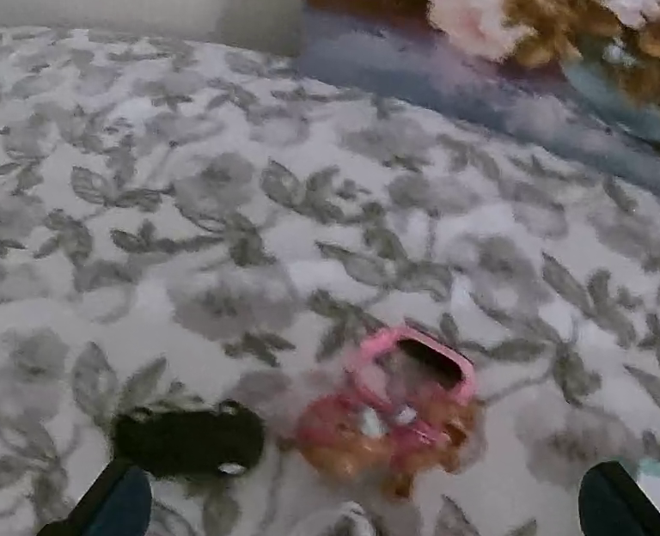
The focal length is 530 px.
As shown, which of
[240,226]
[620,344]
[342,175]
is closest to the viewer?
[620,344]

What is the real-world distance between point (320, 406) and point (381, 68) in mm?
323

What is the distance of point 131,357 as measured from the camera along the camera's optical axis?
0.282 metres

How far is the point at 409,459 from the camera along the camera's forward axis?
22.4 cm

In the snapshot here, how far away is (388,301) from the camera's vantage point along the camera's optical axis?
1.031ft

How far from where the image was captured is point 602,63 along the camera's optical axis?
361 mm

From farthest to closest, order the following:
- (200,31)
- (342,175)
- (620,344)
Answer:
(200,31), (342,175), (620,344)

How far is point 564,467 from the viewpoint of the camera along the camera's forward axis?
248 millimetres

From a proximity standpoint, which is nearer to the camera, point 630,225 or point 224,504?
point 224,504

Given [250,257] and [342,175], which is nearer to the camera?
[250,257]

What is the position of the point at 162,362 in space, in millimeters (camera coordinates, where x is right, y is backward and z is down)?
(-94, -281, 51)

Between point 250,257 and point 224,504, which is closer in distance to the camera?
point 224,504

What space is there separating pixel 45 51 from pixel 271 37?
0.277 metres

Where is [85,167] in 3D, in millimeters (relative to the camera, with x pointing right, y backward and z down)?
(-197, -389, -84)

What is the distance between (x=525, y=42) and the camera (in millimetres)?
381

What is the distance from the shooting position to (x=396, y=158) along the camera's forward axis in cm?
40.1

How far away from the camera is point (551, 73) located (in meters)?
0.386

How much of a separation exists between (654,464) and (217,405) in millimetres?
232

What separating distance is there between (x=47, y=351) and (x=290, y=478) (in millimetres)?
164

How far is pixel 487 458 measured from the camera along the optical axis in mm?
252

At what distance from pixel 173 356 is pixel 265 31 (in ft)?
1.305

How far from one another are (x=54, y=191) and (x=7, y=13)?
49.1 cm

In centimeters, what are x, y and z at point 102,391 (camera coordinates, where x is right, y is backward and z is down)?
(-12.7, -26.8, 6.6)
